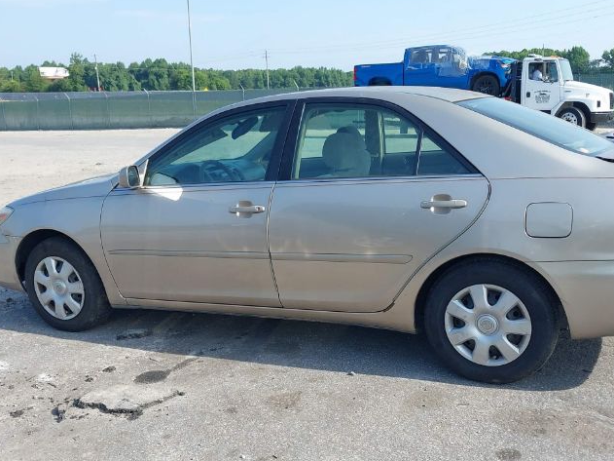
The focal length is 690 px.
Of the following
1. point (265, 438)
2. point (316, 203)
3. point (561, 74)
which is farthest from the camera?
point (561, 74)

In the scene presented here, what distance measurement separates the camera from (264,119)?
4412 mm

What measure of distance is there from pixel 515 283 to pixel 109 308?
292cm

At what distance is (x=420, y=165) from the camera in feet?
12.6

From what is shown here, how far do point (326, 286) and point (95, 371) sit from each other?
1549 mm

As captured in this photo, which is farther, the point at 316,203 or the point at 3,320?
the point at 3,320

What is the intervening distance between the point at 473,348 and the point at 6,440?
8.16 feet

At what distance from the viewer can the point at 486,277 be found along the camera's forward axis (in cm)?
362

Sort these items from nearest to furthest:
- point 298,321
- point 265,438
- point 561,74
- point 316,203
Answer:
point 265,438 < point 316,203 < point 298,321 < point 561,74

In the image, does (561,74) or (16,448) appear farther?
(561,74)

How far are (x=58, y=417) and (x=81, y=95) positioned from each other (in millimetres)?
66794

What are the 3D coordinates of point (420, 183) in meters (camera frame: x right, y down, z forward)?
(0.63, -0.26, 3.77)

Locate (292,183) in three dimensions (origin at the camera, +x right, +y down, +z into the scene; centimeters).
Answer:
(-9, -28, 413)

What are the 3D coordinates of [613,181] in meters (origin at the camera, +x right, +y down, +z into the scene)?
(1.54, -0.24, 3.39)

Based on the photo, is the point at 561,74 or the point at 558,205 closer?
the point at 558,205

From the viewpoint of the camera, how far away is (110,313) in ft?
16.6

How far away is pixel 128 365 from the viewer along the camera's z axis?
437 centimetres

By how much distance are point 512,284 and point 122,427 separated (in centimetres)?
217

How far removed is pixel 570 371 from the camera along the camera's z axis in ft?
12.8

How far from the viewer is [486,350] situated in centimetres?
369

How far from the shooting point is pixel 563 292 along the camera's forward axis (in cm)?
349

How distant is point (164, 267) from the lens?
14.9ft

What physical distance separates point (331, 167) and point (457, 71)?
22.1 metres
